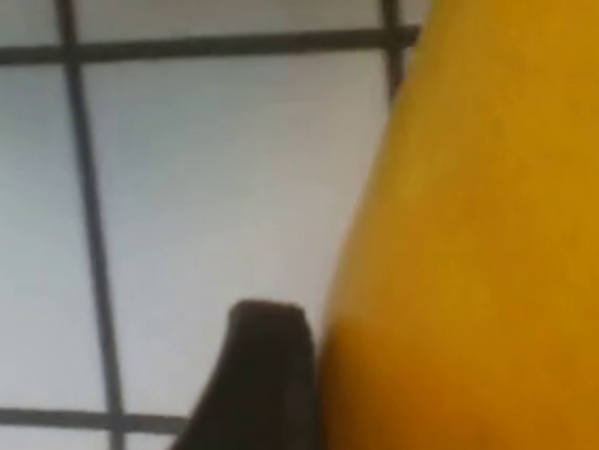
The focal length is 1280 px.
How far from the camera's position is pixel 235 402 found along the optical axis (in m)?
0.098

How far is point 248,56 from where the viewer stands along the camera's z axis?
0.163m

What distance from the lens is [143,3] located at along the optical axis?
0.542ft

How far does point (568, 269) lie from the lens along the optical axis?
0.081 metres

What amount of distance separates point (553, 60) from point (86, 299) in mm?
111

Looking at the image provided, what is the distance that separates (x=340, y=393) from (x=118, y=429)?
88mm

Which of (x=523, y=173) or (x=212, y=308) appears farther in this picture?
(x=212, y=308)

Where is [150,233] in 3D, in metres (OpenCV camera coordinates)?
(-0.020, 0.001, 0.174)

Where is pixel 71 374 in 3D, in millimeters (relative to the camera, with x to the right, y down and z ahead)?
(-32, 21, 184)

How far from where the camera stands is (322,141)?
164 mm

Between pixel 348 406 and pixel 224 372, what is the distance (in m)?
0.010

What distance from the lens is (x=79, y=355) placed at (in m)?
0.182

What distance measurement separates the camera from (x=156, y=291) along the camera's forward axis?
176mm

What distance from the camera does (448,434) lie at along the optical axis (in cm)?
9.0

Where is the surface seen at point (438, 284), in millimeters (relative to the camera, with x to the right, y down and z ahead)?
(9, 4, 90)

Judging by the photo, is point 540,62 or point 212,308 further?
point 212,308

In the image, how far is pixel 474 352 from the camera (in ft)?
0.286

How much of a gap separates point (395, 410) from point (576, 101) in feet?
0.090

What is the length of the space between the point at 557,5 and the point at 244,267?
9.7 centimetres

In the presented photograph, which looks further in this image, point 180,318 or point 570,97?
point 180,318
